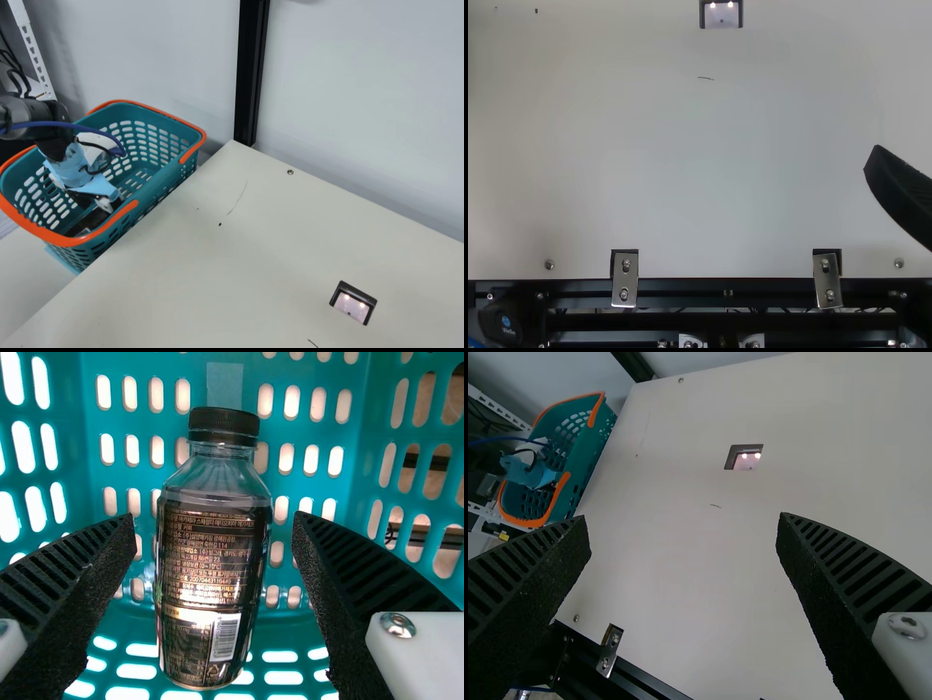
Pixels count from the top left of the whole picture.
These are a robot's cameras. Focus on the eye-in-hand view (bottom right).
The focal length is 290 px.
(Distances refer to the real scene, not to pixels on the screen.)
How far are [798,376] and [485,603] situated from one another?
0.561 metres

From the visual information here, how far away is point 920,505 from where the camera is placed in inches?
13.27

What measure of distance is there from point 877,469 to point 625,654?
467 millimetres

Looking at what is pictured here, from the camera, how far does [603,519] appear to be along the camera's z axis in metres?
0.616

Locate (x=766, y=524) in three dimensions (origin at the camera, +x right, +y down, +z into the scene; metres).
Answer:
(0.098, -0.002, 0.425)

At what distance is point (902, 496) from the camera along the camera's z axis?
0.350m

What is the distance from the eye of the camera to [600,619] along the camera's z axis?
1.698 ft

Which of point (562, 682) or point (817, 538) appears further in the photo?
point (562, 682)

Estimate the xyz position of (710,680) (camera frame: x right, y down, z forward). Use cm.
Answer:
(1.3, 21.0, 38.3)

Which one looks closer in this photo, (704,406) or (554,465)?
(704,406)

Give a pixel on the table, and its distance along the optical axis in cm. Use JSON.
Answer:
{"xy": [678, 569], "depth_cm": 47.3}

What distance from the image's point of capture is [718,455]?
1.705 feet

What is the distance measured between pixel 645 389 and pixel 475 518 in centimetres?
93.8

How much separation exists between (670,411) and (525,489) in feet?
1.617

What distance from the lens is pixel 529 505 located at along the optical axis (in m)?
0.811

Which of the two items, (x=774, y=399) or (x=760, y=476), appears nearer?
(x=760, y=476)

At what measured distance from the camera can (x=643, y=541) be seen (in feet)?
1.753

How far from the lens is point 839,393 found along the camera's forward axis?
1.463ft
